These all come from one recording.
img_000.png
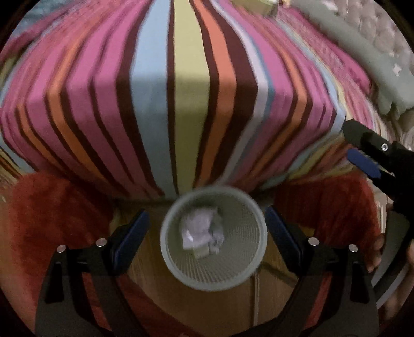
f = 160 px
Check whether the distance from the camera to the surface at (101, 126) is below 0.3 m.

yes

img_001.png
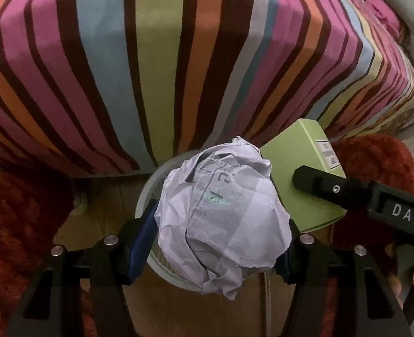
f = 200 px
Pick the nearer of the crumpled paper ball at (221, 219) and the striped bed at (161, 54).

the crumpled paper ball

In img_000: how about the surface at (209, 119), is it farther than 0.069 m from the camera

yes

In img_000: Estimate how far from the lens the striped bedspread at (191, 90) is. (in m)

0.127 m

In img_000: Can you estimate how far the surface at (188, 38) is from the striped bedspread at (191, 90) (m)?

0.067 m

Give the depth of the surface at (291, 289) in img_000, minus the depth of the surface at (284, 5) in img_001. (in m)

0.424 m

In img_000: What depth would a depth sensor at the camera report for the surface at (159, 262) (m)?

0.467 m

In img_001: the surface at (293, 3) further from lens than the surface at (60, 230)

no

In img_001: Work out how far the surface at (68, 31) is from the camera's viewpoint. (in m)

0.076 m

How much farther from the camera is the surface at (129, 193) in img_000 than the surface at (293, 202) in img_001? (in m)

0.172 m

